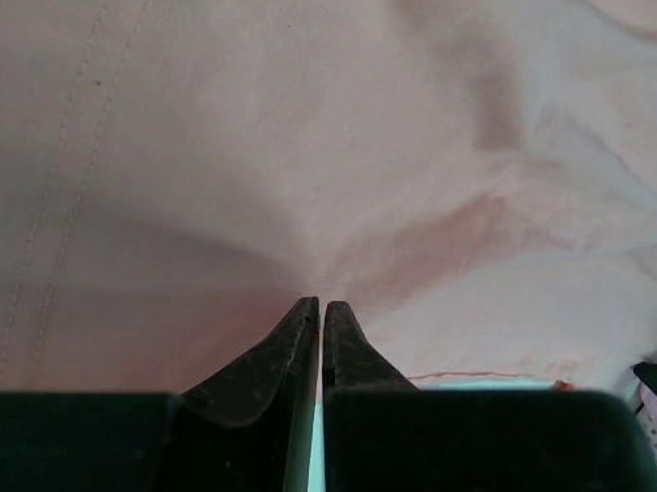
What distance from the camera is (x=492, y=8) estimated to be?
0.478 ft

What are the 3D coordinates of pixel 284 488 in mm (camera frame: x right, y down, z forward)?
(-6, 33, 68)

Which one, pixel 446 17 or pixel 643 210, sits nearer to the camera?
pixel 446 17

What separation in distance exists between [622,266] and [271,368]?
302 mm

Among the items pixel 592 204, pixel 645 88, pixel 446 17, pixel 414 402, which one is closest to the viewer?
pixel 414 402

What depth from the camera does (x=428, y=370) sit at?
0.786 ft

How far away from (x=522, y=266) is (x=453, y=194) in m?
0.080

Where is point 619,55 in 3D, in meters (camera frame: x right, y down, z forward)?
(0.111, -0.072, 0.192)

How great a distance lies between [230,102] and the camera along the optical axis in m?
0.123

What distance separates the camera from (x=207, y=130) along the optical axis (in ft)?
0.404

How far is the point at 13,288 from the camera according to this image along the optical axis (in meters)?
0.119

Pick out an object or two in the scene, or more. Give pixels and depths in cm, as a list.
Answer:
- salmon cloth [326,106]: 13.7 cm

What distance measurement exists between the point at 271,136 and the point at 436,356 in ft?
0.475

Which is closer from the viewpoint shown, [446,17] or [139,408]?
[139,408]

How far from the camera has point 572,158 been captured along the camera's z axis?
0.209 meters

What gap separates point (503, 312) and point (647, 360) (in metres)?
0.331

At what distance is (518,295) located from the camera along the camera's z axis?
263 mm

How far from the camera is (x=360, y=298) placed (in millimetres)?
182
